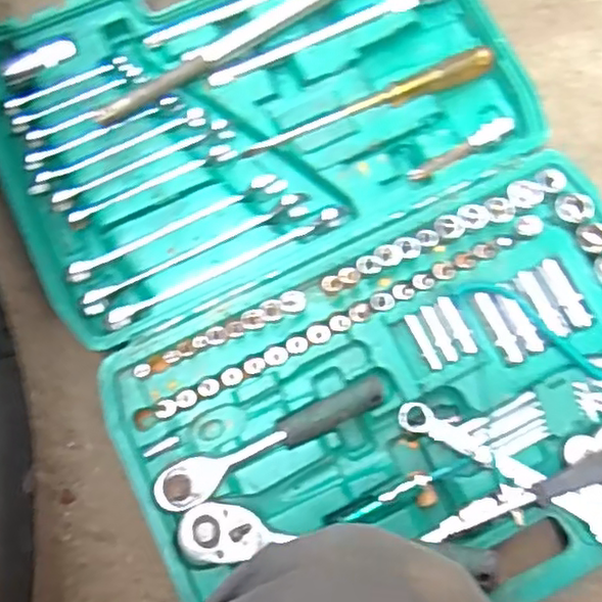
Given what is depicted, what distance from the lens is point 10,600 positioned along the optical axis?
48.6 cm

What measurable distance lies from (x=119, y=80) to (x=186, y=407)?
309 mm

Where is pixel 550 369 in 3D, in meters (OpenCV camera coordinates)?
(0.208, 0.057, 0.554)

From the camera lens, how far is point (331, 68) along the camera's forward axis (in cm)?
63.3

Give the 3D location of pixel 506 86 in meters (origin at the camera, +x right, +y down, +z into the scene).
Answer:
(0.194, -0.202, 0.628)

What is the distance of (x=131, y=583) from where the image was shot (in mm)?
572

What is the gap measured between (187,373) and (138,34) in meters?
0.326

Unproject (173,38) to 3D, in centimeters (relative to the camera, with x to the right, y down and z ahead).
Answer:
(-11.9, -24.5, 63.9)

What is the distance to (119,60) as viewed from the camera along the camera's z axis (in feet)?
2.088

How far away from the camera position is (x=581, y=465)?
516mm

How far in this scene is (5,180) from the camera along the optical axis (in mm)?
604

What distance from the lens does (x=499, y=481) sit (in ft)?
1.728

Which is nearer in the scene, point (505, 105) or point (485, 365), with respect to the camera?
point (485, 365)

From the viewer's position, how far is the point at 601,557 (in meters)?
0.519

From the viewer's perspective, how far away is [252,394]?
56.3cm

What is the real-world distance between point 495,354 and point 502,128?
205 millimetres

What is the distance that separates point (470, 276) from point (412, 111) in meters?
0.163

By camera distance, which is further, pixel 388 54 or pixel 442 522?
pixel 388 54

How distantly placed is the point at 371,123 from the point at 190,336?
249 mm

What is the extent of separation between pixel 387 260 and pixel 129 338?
0.226 m

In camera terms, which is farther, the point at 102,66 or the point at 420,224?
the point at 102,66
